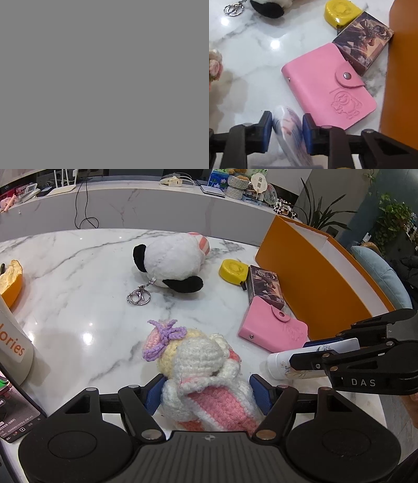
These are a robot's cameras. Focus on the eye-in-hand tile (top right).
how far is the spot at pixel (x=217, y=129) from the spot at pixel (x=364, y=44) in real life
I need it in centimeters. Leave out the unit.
21.5
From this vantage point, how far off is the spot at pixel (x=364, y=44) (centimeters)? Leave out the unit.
24.8
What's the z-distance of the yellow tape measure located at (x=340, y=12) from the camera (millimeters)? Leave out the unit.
275
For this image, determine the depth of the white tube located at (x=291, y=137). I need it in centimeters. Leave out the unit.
12.4
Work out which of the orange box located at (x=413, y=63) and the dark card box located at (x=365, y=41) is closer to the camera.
orange box
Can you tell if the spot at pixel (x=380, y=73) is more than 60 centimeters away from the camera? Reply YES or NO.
NO.
